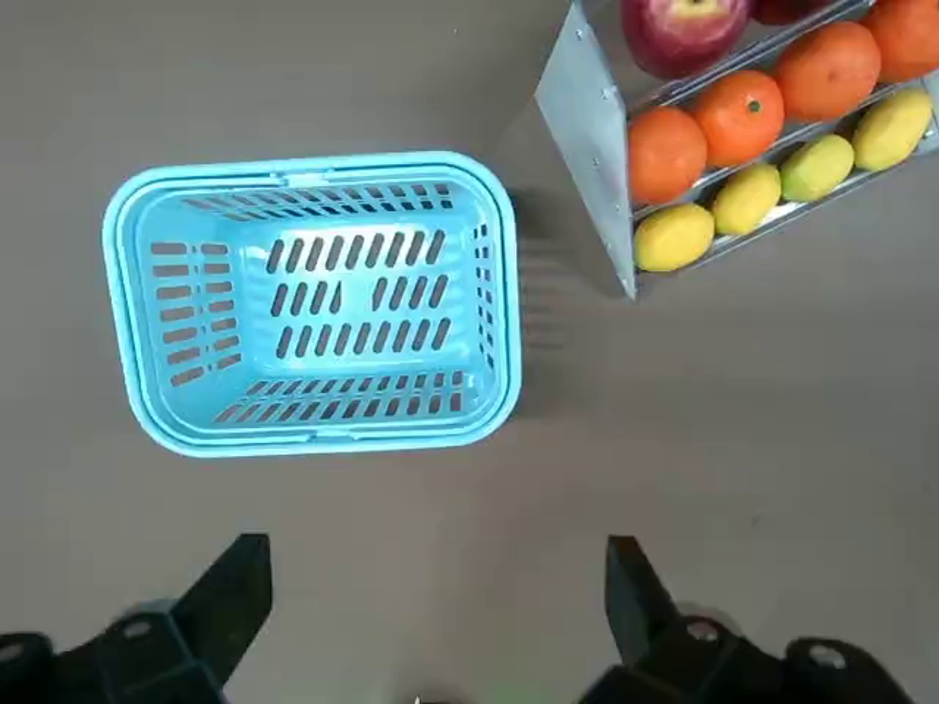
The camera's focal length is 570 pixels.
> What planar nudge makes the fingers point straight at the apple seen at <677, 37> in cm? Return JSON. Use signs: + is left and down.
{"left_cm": -13.0, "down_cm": -22.3}
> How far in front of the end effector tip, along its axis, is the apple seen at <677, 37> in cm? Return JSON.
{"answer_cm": 22.2}
